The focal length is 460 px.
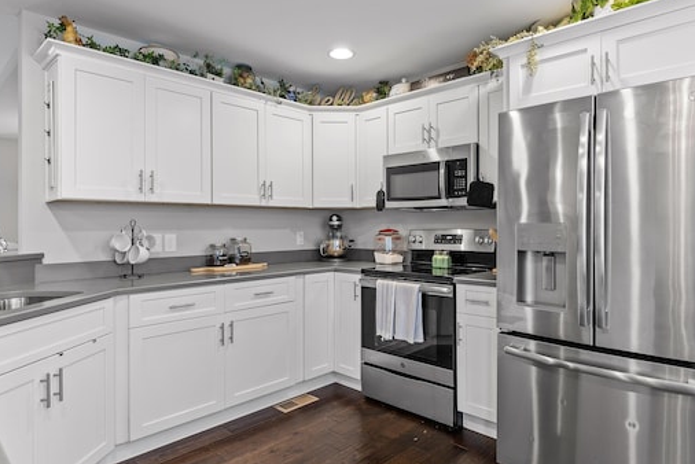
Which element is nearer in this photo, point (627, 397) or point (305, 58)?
point (627, 397)

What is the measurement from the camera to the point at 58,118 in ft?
8.48

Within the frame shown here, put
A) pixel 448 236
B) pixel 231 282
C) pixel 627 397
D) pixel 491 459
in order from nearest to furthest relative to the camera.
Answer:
pixel 627 397
pixel 491 459
pixel 231 282
pixel 448 236

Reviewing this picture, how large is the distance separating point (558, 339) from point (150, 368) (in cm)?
209

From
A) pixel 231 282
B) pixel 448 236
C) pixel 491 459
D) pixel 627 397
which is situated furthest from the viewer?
pixel 448 236

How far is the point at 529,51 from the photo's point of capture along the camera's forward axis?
2251 mm

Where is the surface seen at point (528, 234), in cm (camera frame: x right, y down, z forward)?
(86, 1, 213)

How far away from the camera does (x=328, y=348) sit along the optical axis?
3.46m

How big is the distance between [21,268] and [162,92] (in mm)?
1306

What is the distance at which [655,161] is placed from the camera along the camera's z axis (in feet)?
5.81

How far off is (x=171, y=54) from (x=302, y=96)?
1125 millimetres

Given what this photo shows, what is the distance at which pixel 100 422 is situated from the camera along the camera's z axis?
7.60 ft

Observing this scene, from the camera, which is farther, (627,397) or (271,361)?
(271,361)

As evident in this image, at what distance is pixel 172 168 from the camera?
3.00m

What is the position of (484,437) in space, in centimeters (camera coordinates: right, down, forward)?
(79, 118, 263)

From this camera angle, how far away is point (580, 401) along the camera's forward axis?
1.98 metres

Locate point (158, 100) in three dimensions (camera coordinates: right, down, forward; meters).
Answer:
(-1.19, -0.83, 2.92)

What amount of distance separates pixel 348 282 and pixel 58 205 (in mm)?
1913

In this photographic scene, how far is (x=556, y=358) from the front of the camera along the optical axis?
80.5 inches

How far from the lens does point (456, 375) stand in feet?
8.86

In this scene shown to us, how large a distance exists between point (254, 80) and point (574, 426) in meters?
3.10

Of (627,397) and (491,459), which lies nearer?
(627,397)

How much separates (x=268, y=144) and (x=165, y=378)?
5.86ft
